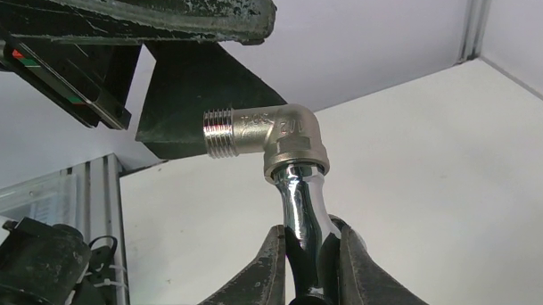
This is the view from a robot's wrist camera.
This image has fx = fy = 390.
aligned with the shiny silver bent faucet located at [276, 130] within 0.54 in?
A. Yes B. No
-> B. No
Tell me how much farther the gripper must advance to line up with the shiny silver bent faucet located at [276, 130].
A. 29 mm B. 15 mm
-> A. 29 mm
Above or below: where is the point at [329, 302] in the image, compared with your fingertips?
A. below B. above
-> A. below
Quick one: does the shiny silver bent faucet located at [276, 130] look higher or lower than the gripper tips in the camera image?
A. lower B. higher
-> B. higher
